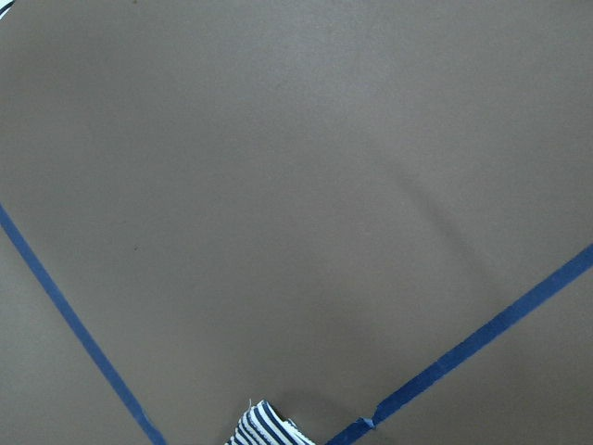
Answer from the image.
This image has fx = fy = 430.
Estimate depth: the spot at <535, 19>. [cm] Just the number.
25.1
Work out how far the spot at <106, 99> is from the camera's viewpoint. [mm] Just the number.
315
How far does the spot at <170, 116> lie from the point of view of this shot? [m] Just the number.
0.302
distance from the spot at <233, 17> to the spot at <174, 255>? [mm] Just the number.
169
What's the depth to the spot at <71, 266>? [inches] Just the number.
12.5
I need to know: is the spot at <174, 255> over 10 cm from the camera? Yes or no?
Yes.
